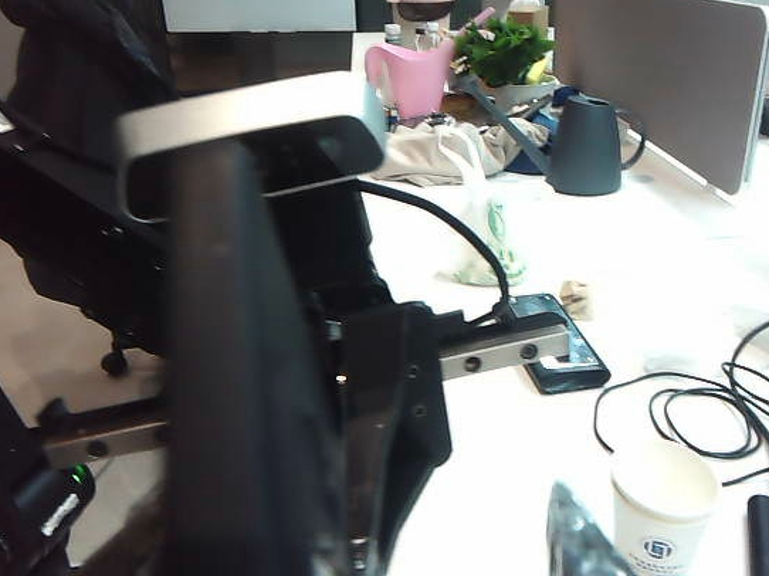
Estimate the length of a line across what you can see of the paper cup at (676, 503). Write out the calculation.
Real size ≈ 6.9 cm
Edges: (613, 503), (718, 503)
Apparent size = 718 − 613 = 105 px
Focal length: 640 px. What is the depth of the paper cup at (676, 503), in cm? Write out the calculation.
Distance from the camera = focal length × real size / apparent size = 640 × 6.9 / 105 = 42.1 cm
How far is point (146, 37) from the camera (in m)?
1.403
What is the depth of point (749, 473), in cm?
58.5
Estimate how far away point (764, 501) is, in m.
0.531
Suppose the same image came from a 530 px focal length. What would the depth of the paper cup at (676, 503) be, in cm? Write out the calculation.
Distance from the camera = focal length × real size / apparent size = 530 × 6.9 / 105 = 34.8 cm
